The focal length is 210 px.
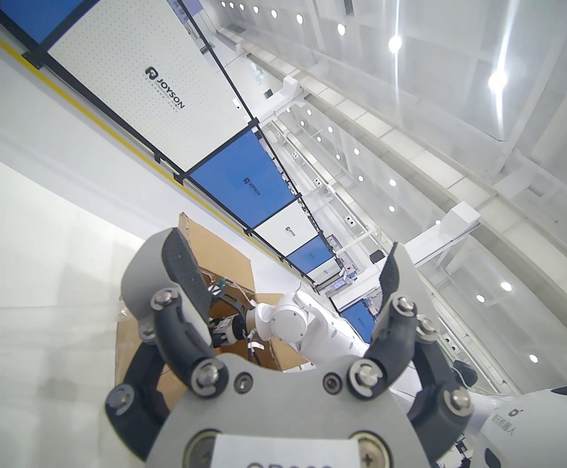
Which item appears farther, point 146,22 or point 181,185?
point 181,185

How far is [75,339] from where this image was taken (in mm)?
325

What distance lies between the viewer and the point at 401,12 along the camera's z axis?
5.909 meters

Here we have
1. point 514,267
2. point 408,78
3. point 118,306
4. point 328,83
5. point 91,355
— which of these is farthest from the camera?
point 328,83

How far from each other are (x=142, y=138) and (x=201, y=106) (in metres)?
0.676

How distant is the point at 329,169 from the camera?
9.965 metres

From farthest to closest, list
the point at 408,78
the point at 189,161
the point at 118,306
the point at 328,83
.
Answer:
the point at 328,83 → the point at 408,78 → the point at 189,161 → the point at 118,306

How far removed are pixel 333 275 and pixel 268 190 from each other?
5094 mm

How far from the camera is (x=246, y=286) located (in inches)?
24.73

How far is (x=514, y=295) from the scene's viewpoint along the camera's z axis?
21.976 ft

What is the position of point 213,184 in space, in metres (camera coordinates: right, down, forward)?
(-0.981, -0.659, 2.761)

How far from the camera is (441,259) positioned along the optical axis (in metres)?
8.782

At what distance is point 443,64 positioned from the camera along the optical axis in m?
5.982

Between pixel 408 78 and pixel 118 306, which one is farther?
pixel 408 78

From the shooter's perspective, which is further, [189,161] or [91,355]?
[189,161]

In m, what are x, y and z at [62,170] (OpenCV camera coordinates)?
(-1.362, -0.383, 1.181)

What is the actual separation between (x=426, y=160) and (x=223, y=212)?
793.1 centimetres

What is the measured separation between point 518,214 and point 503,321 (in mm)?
4075

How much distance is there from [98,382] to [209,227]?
7.865ft

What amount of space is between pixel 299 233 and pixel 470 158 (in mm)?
6952

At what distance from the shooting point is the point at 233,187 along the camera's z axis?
294.0 centimetres

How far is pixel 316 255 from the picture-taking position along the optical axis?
5.625 metres

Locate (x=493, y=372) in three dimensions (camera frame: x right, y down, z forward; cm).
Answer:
(730.8, 494.4, 683.2)
